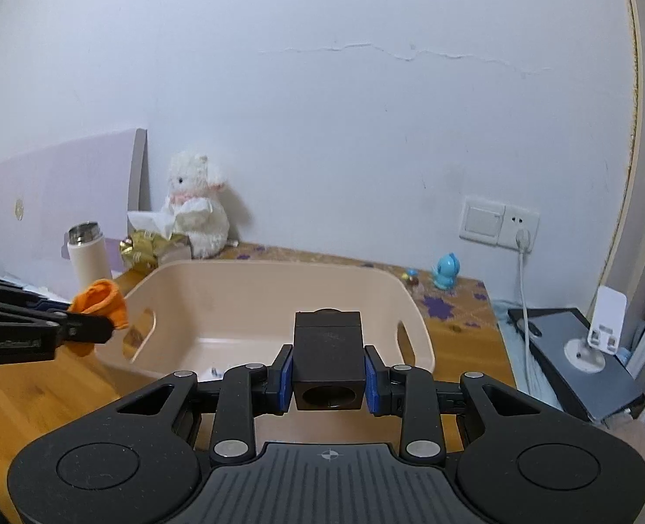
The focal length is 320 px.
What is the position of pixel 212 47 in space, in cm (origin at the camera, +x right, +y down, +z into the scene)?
(-25.4, -49.5, 60.0)

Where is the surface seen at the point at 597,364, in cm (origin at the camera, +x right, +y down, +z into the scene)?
(51.4, 18.3, 42.4)

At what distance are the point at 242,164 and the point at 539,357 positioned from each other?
0.728m

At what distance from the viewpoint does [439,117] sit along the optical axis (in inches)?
21.98

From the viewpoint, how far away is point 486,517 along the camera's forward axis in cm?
3.5

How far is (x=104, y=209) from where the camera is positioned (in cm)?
74.3

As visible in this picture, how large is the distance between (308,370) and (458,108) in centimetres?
60.4

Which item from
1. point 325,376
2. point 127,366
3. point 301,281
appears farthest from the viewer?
point 301,281

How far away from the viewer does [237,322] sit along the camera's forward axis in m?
0.418

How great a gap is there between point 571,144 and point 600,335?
0.383m

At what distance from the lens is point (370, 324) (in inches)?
16.00

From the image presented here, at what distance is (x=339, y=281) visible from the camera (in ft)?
1.303

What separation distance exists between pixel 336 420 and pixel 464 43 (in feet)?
2.155

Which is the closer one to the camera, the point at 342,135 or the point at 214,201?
the point at 342,135

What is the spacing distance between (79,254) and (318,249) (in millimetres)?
495

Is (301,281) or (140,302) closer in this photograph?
(140,302)

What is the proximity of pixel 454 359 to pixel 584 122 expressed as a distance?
56.0cm

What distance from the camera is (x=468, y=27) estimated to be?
0.465 m

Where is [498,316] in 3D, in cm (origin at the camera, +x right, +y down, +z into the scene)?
(37.1, 11.2, 60.9)

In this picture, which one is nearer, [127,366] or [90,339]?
[90,339]

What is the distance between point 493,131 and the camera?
539mm

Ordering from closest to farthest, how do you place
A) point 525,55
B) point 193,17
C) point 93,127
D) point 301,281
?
1. point 301,281
2. point 525,55
3. point 193,17
4. point 93,127

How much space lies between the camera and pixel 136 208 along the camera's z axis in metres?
0.752
